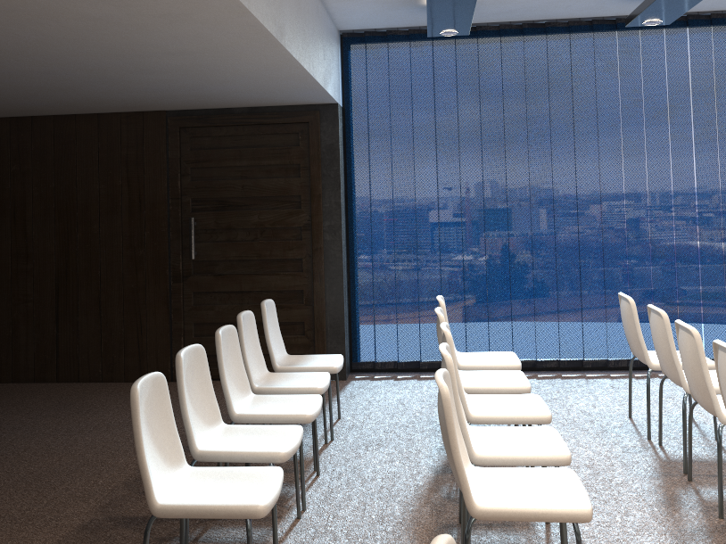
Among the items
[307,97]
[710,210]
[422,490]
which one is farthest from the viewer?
[710,210]

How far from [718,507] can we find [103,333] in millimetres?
5235

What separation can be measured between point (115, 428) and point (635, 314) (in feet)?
12.1

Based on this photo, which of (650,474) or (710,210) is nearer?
(650,474)

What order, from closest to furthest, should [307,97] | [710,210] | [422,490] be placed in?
[422,490]
[307,97]
[710,210]

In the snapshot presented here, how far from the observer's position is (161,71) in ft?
16.3

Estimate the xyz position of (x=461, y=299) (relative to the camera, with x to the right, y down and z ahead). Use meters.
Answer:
(0.89, 0.24, 7.16)

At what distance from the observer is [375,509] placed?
13.7 ft

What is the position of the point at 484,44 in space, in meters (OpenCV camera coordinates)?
(1.11, -2.06, 6.91)

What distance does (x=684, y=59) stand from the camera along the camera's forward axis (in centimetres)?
680

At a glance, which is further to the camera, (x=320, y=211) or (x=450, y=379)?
(x=320, y=211)

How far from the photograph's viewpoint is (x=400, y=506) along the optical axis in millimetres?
4218

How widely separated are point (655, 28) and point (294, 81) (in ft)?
11.3

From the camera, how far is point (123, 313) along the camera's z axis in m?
7.19

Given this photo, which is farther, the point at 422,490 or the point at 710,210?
the point at 710,210

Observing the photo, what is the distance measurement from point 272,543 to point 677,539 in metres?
1.84

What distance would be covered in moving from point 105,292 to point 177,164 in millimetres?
1339

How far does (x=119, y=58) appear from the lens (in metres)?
4.47

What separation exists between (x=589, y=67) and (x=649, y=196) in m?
1.26

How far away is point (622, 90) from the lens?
683 cm

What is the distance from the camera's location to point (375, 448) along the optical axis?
5183 mm

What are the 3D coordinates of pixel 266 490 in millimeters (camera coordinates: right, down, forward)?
(-379, 840, 3185)

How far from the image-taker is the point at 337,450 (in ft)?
16.9
